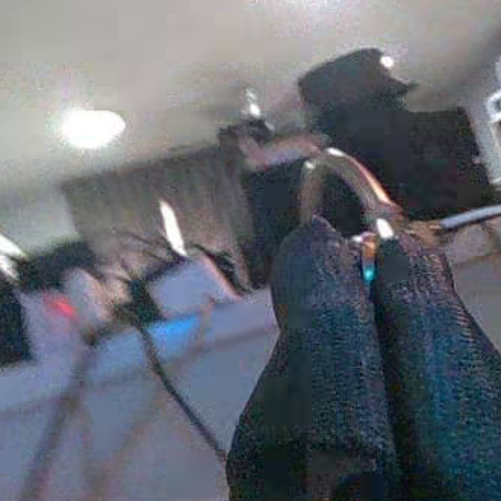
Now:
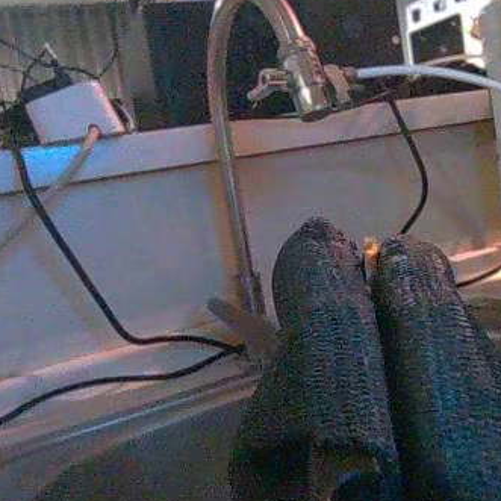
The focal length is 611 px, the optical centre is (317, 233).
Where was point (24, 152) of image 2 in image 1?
[151, 330]
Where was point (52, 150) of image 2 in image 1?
[174, 325]
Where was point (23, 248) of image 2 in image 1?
[157, 423]
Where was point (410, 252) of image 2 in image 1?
on the gripper
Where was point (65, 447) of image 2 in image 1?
out of view
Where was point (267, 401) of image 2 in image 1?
on the gripper
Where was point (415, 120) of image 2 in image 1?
out of view
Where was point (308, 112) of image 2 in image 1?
hidden
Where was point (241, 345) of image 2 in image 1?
hidden
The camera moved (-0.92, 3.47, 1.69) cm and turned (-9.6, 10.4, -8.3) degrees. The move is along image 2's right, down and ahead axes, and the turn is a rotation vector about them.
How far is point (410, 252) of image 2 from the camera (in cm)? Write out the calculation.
In image 1: it moves with the camera, so can't triangulate
Estimated depth ~ 9.2 cm
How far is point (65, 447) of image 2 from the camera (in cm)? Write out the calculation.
In image 1: out of view, so can't triangulate
Estimated depth ~ 45.3 cm
